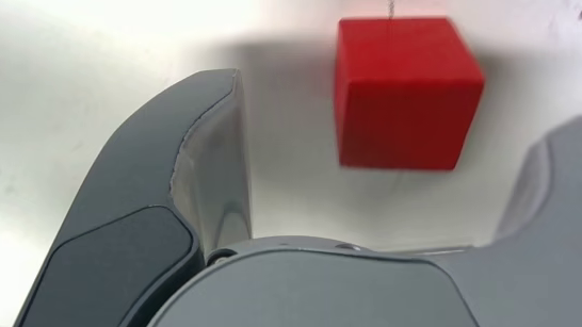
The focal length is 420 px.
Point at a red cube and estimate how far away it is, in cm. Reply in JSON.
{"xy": [409, 81], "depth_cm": 12.0}
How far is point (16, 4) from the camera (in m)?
0.166
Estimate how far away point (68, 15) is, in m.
0.167
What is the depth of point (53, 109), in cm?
20.2
